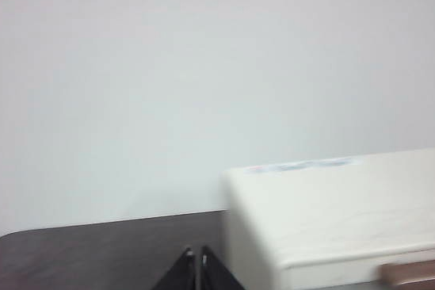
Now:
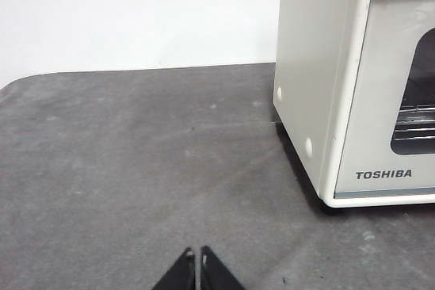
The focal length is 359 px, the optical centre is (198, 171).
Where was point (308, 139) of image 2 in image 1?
out of view
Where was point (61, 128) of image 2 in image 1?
out of view
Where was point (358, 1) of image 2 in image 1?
[280, 289]
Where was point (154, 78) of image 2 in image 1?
[123, 234]
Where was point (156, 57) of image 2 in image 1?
[125, 211]
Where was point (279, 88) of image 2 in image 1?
hidden
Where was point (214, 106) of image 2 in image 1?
hidden
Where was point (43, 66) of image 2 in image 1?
[19, 226]
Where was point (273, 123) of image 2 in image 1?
out of view
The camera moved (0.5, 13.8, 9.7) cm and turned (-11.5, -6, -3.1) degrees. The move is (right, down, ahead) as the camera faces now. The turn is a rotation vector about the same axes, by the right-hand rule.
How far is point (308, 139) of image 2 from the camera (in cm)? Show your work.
Match in image 1: out of view, so can't triangulate
Depth by eye: about 30.5 cm
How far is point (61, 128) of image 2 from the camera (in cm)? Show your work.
Match in image 1: out of view, so can't triangulate
Depth by eye: about 48.3 cm
